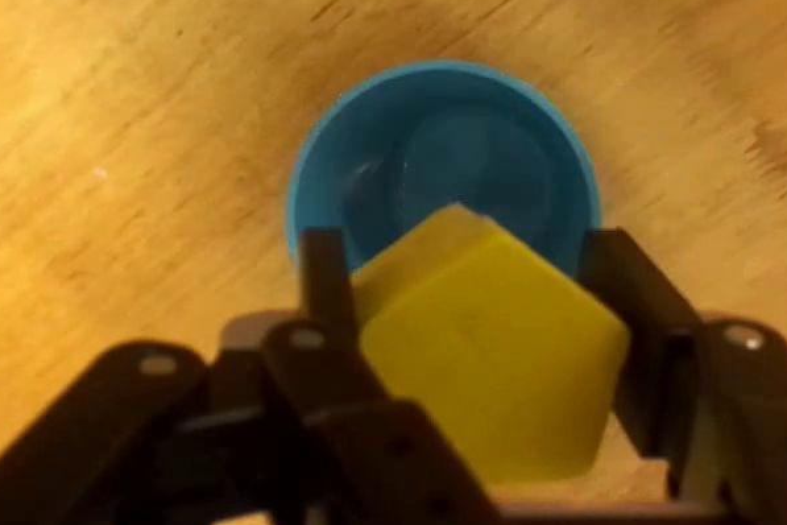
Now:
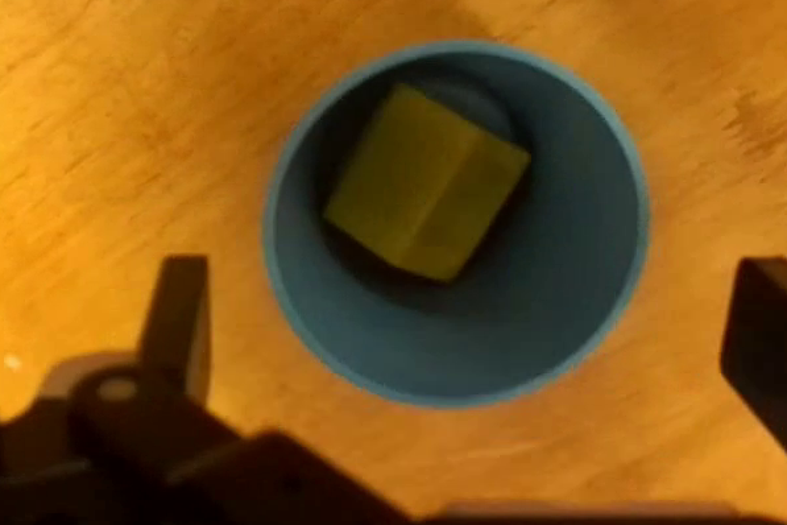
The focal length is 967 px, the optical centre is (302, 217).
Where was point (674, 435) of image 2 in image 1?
hidden
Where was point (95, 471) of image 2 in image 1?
on the gripper
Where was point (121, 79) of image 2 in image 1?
[220, 131]
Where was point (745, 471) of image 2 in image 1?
hidden
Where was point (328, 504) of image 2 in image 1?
on the gripper
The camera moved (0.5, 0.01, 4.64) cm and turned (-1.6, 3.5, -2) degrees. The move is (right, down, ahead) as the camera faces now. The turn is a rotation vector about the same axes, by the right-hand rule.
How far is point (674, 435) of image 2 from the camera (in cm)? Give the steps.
Match in image 1: hidden, so can't triangulate
Depth ≈ 28.6 cm
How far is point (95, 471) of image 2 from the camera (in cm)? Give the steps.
Match in image 1: it moves with the camera, so can't triangulate
Depth ≈ 10.9 cm
